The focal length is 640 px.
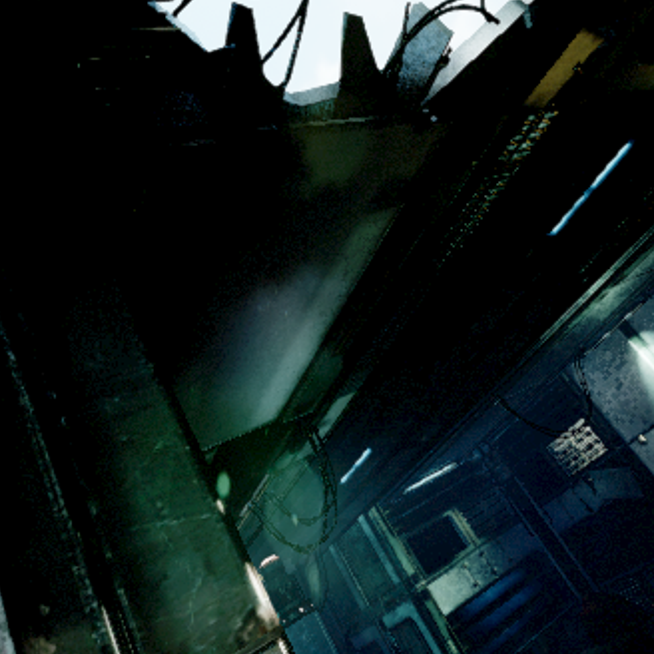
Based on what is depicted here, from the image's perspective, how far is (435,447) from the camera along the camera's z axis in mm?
12298

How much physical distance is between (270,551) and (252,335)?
36.9 ft

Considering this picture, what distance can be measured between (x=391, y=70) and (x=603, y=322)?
30.8 feet

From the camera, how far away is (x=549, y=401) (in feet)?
45.5

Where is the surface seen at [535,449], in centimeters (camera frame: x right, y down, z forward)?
(457, 256, 1477)

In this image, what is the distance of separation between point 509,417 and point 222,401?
1054cm

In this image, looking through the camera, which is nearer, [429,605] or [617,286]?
[617,286]

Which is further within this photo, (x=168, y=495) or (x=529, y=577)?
(x=529, y=577)

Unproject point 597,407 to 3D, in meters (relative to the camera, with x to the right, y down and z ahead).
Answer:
(5.22, 1.45, 12.91)

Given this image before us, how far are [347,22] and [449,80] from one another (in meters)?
0.69

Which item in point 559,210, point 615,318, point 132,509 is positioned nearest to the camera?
point 132,509

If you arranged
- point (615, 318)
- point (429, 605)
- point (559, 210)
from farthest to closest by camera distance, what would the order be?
point (429, 605) > point (615, 318) > point (559, 210)

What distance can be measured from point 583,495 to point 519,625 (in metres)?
2.82

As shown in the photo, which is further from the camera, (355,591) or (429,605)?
(355,591)

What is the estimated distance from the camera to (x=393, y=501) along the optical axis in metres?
14.4

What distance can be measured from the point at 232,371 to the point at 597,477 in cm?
1086

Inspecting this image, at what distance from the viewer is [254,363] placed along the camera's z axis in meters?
4.75

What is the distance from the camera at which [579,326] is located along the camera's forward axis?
1039cm

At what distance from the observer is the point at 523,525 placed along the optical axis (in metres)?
15.0

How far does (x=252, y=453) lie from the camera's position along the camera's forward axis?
6.54 metres

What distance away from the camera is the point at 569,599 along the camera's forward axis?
14589mm

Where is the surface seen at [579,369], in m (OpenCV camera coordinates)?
(4.94, 0.73, 12.97)

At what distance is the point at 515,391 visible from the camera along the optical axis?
12.2 metres
